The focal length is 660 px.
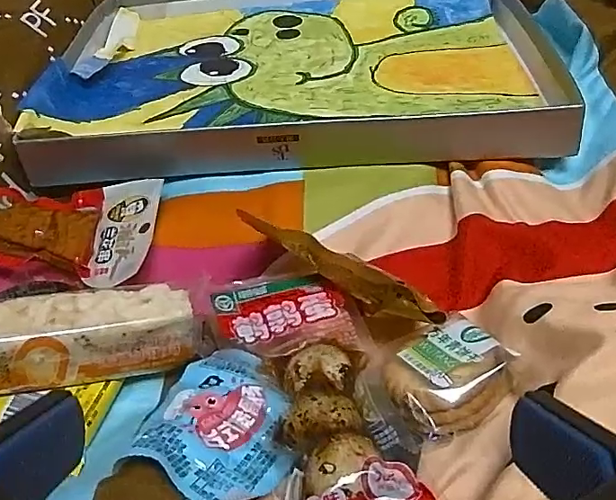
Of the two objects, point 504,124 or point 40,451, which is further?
point 504,124

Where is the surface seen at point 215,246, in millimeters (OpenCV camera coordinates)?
(-50, -2, 361)

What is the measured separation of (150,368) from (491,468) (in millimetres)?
154

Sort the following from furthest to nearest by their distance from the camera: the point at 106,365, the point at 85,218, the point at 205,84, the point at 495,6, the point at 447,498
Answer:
1. the point at 495,6
2. the point at 205,84
3. the point at 85,218
4. the point at 106,365
5. the point at 447,498

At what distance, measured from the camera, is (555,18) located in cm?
47.8

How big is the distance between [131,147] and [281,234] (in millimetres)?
121

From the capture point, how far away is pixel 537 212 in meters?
0.36

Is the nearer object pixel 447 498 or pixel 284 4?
pixel 447 498

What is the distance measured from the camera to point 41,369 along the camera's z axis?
0.27 m

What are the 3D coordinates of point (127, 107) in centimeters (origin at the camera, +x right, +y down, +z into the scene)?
(-13.0, -10.2, 45.9)

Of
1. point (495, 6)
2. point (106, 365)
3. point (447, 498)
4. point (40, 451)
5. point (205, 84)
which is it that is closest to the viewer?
point (40, 451)

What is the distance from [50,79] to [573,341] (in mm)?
373

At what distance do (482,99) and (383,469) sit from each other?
28.8 cm

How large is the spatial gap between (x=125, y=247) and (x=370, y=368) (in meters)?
0.15

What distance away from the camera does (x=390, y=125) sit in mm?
364

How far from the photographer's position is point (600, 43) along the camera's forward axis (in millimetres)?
424

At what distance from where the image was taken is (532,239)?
0.34 m

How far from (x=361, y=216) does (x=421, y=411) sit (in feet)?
0.47

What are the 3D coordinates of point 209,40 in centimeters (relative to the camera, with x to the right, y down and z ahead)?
(-8.2, -17.5, 53.3)

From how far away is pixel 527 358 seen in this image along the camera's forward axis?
270mm

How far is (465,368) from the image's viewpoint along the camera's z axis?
0.26 meters

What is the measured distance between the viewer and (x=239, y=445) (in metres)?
0.25

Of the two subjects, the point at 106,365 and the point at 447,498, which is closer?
the point at 447,498
